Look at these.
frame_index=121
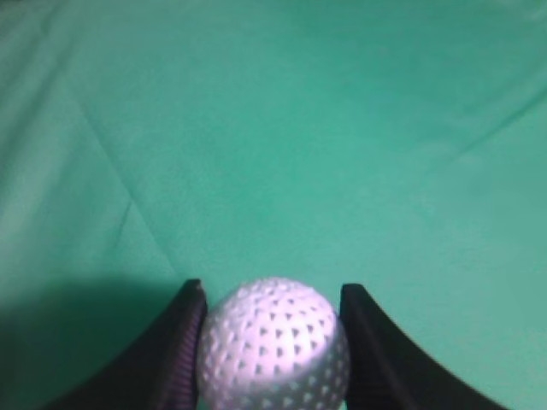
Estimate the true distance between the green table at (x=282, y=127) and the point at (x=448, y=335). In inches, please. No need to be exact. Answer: It's about 6 in.
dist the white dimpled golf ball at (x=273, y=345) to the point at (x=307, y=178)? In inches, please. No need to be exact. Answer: About 6 in.
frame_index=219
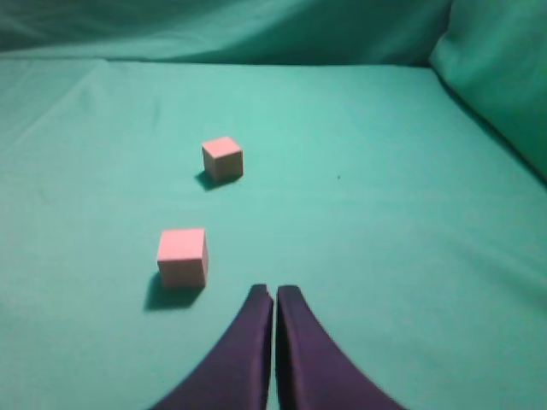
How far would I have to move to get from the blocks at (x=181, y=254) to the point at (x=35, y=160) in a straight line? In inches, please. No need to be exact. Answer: They're about 10 in apart.
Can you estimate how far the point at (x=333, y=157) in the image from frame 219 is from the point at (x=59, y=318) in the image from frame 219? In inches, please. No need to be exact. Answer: About 11 in.
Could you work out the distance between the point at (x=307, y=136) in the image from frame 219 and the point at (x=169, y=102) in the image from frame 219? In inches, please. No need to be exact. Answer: Around 8 in, point to point.
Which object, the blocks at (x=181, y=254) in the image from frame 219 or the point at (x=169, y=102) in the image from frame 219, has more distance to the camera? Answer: The point at (x=169, y=102) in the image from frame 219 is farther.
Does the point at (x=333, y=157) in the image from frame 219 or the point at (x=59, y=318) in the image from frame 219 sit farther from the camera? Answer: The point at (x=333, y=157) in the image from frame 219 sits farther back.
